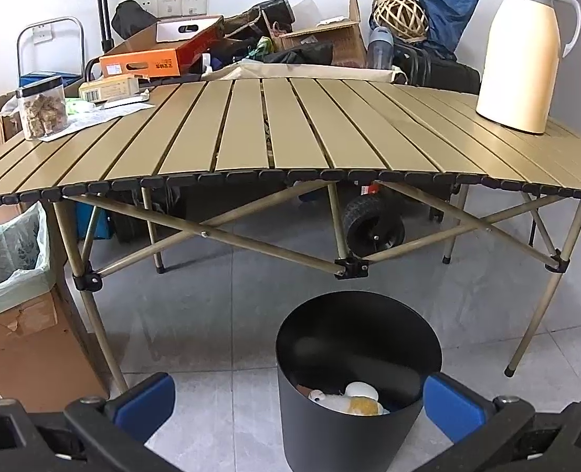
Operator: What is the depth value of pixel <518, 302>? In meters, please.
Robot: Its depth is about 0.956 m.
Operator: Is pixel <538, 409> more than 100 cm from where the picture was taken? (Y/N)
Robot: N
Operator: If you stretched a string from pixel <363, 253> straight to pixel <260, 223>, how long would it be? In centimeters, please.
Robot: The distance is about 35.8 cm.
